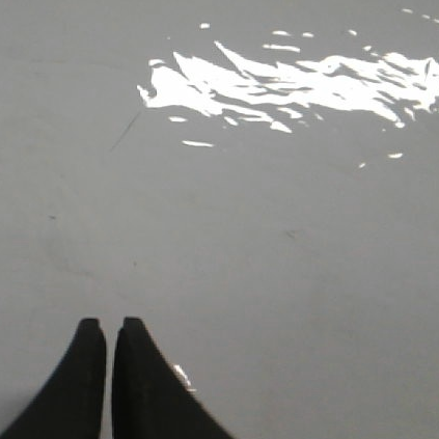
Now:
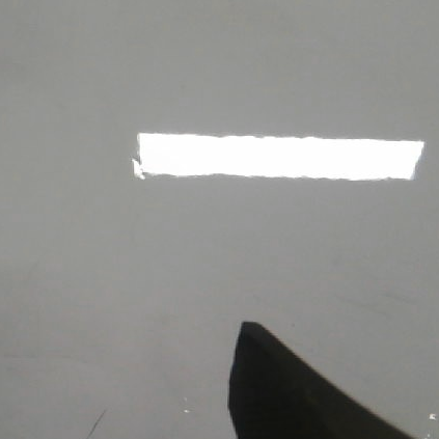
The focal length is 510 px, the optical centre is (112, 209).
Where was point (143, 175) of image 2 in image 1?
out of view
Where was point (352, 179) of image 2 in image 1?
out of view
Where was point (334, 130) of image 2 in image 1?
out of view
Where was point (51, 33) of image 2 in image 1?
out of view
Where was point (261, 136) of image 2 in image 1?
out of view
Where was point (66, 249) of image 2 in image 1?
out of view
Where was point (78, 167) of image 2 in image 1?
out of view
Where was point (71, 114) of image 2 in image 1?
out of view
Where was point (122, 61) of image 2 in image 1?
out of view
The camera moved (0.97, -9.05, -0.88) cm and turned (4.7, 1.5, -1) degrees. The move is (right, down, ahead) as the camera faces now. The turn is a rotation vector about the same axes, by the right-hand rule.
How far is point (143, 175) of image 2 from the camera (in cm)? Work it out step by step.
In image 1: out of view, so can't triangulate
Depth by eye ≈ 20.8 cm
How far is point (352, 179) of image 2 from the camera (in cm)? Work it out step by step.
In image 1: out of view, so can't triangulate
Depth by eye ≈ 21.2 cm
